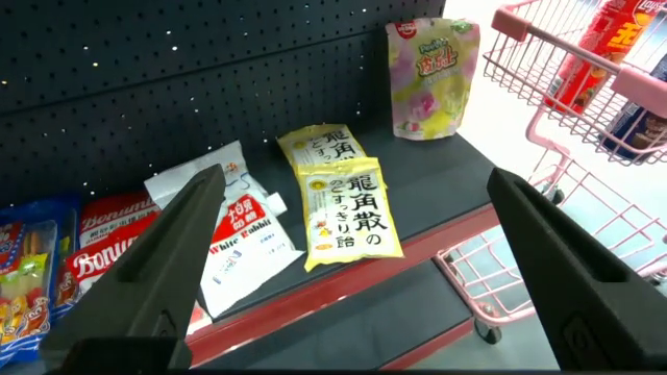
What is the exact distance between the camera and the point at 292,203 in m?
0.535

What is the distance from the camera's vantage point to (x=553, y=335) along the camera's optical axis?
92 mm

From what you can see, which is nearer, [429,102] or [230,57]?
[230,57]

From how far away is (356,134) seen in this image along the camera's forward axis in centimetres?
66.1

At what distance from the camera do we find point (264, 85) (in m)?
0.568

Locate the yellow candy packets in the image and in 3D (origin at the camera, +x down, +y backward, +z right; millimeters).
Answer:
(349, 209), at (24, -503, 24)

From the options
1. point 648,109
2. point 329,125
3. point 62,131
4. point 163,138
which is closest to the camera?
point 648,109

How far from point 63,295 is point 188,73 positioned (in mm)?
337

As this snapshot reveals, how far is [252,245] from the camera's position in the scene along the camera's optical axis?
1.497 feet

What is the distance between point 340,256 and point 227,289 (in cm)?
14.9

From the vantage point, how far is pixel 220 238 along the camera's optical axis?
457 mm

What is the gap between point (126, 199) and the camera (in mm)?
560

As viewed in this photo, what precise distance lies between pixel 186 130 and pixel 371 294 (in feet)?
1.901

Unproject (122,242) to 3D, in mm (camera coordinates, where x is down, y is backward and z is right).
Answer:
(63, -440, -272)

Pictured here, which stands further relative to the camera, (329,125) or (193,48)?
(329,125)

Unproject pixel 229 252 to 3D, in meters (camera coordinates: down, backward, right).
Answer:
(0.077, -0.448, -0.135)

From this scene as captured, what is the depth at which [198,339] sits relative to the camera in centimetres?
41.2

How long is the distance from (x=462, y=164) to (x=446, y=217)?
0.442 ft
